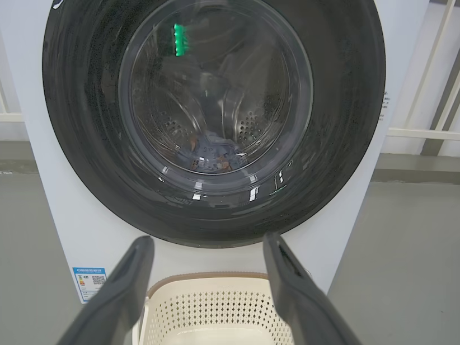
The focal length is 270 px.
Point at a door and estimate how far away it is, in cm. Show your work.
Position in the image: (340, 139)
Opposite edges: (51, 123), (377, 123)
Size in the image = 377 - 51 = 326 px
Actual size ≈ 45.0 cm
Depth = focal length × actual size / size in the image = 270 × 45.0 / 326 = 37.3 cm
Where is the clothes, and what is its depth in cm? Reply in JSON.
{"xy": [209, 155], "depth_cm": 46.1}
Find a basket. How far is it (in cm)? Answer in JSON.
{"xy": [217, 301], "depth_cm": 56.2}
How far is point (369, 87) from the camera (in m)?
0.356
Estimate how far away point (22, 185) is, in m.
1.036
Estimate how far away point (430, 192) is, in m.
1.175
